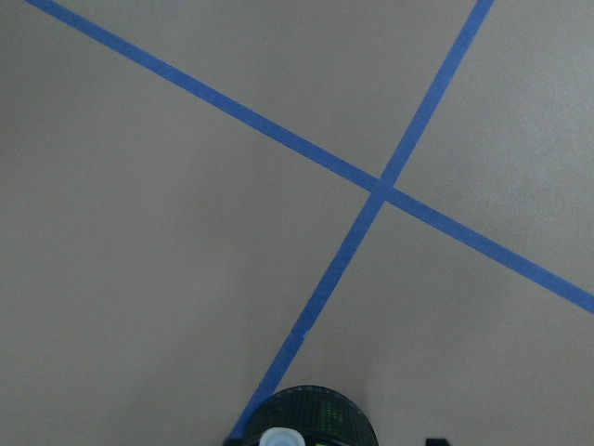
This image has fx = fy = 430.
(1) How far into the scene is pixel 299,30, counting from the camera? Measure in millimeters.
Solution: about 296 mm
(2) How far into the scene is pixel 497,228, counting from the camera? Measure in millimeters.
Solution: about 265 mm
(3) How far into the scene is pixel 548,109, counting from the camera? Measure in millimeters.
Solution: about 275 mm
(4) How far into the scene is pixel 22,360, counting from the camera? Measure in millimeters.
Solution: about 273 mm
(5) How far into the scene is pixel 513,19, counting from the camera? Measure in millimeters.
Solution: about 287 mm
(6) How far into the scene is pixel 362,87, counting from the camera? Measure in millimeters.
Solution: about 286 mm
